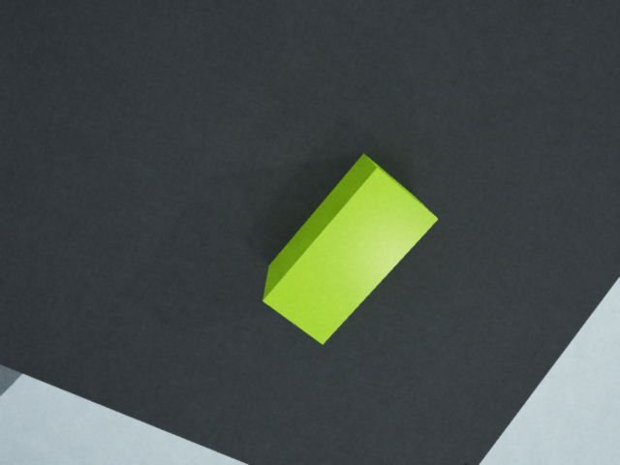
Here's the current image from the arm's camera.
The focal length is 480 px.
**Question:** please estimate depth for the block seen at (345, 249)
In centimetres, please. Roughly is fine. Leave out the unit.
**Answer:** 33

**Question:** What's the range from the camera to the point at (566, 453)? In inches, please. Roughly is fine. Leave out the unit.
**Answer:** 62

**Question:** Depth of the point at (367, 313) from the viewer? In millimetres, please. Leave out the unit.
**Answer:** 422

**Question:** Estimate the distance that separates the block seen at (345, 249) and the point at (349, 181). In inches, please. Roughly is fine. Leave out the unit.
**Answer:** 2

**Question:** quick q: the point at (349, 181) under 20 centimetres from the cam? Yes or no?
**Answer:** No

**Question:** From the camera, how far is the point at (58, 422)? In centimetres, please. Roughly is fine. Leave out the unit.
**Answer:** 151

